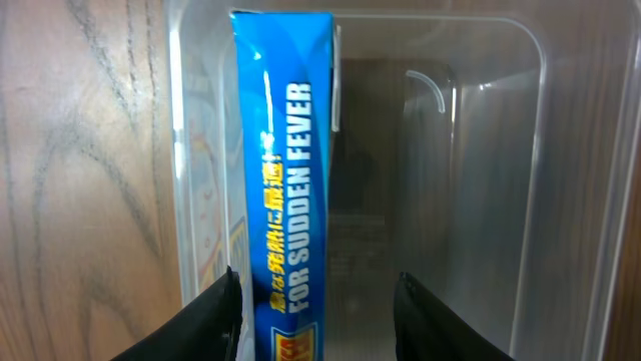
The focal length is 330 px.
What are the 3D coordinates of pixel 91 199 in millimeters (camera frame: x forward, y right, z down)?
(191, -134, 12)

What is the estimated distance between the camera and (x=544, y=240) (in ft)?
0.68

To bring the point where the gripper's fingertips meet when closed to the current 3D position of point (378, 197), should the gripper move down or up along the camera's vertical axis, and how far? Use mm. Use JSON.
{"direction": "up", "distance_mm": 24}

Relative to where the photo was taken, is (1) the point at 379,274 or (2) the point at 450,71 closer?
(2) the point at 450,71

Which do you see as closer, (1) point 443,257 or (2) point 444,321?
(2) point 444,321

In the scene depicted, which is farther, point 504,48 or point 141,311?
point 141,311

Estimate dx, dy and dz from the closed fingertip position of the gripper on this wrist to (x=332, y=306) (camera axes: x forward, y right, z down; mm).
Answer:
(114, 10, 47)

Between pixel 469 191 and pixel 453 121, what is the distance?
0.04m

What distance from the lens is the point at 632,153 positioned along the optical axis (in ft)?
0.65

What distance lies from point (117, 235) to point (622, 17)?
319mm

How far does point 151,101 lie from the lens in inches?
7.17

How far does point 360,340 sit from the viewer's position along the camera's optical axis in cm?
21.5

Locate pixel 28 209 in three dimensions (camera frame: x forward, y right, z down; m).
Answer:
(0.191, -0.171, 0.018)

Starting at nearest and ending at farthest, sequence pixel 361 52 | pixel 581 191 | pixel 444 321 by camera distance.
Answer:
pixel 444 321 < pixel 361 52 < pixel 581 191

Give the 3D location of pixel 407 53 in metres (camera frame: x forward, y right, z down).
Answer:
(0.182, 0.050, -0.071)

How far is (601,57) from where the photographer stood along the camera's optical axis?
0.19m

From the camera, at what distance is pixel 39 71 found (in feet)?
0.58

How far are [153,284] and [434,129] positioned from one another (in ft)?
0.64

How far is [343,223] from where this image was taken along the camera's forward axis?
0.653 ft

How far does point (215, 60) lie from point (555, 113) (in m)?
0.20

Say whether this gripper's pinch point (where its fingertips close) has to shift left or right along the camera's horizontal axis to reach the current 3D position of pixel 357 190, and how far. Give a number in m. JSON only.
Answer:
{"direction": "right", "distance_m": 0.024}

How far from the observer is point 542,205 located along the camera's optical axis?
0.20m

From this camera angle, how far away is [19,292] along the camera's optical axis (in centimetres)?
20.0

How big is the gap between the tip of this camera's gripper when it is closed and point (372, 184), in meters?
0.11

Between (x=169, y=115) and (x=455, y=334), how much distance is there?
0.582ft

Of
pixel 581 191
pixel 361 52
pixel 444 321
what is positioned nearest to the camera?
pixel 444 321
